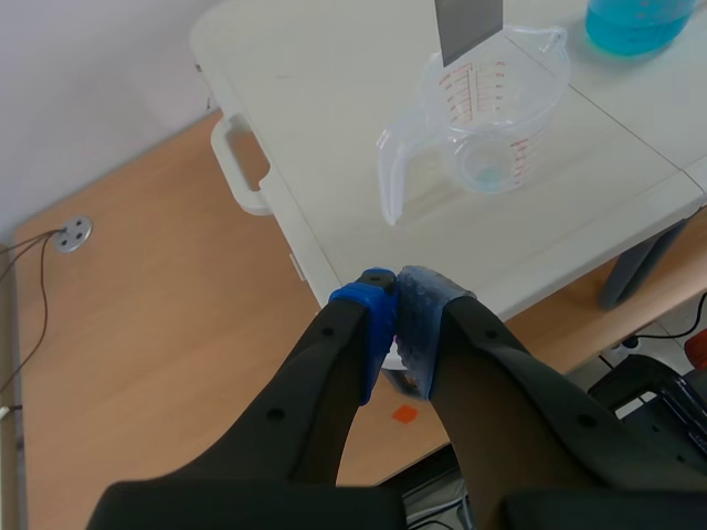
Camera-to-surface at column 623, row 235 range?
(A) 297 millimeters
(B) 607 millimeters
A
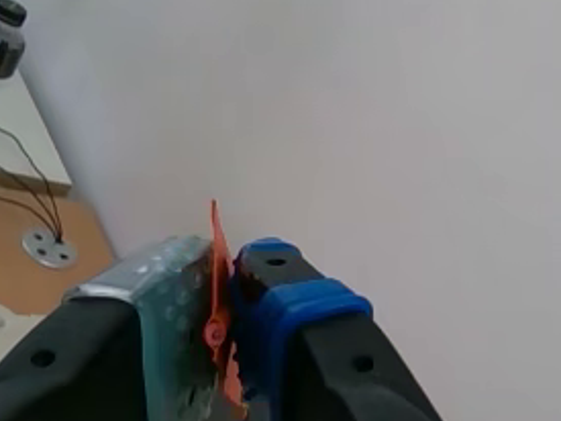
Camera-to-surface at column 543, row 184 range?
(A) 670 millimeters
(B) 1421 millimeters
A
